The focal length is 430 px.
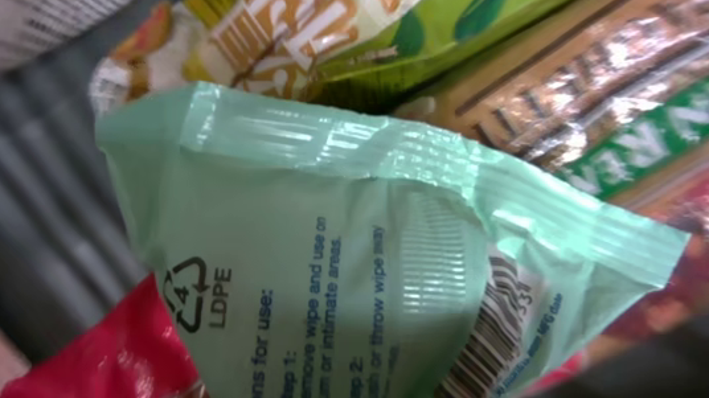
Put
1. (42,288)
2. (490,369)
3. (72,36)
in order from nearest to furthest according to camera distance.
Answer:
(490,369) → (72,36) → (42,288)

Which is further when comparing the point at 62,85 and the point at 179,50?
the point at 62,85

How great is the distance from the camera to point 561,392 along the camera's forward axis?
0.14 metres

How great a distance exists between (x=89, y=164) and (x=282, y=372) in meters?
0.10

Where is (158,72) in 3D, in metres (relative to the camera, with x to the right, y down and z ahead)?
(-0.042, -0.027, 0.089)

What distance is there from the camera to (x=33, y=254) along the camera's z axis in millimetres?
132

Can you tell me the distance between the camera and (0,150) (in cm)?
12.5

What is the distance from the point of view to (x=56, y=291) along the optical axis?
0.13 meters

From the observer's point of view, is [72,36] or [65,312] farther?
[65,312]

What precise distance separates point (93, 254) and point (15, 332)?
3.2 cm

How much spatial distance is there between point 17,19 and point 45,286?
0.09 meters

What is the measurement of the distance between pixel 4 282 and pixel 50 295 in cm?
1.3

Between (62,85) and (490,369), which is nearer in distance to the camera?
(490,369)

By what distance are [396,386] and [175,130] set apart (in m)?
0.06

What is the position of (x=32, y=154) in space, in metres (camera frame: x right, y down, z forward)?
(-0.099, -0.014, 0.126)

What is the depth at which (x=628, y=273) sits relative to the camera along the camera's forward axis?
8.9cm

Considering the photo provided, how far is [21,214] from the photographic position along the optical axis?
0.13 meters

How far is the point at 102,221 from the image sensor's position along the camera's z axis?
13.2 centimetres

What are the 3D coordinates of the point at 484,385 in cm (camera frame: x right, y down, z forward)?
(2.4, 3.4, 7.8)

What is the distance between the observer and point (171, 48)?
9.1cm

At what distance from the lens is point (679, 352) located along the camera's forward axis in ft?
0.44

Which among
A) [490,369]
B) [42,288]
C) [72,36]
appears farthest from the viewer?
[42,288]

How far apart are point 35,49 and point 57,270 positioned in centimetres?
7.3
